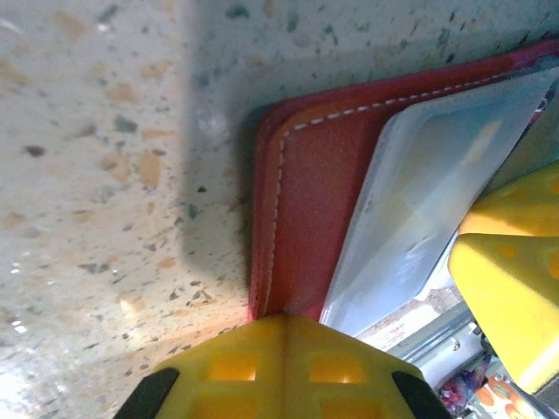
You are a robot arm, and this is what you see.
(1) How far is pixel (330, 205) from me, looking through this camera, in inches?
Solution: around 2.7 in
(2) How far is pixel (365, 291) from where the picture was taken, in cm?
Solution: around 10.8 cm
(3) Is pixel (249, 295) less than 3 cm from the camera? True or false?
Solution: false
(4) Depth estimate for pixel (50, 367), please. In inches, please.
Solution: around 2.4 in
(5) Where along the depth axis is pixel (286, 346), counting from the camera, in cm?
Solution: around 7.2 cm
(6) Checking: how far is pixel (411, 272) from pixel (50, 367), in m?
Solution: around 0.108 m
